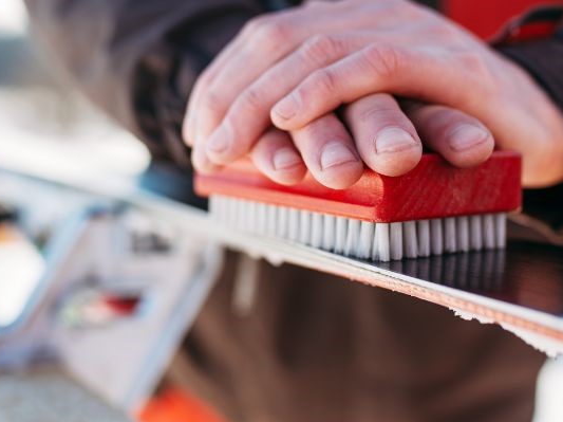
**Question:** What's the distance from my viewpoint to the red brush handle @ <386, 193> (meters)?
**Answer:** Roughly 0.33 meters.

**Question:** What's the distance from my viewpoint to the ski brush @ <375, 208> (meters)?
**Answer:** Roughly 0.33 meters.

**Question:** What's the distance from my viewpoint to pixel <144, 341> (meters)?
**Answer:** Roughly 0.47 meters.

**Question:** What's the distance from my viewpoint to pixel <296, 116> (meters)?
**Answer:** Roughly 0.35 meters.

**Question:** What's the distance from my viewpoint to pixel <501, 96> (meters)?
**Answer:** Roughly 0.39 meters.

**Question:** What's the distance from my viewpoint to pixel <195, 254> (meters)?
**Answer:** Roughly 0.49 meters.

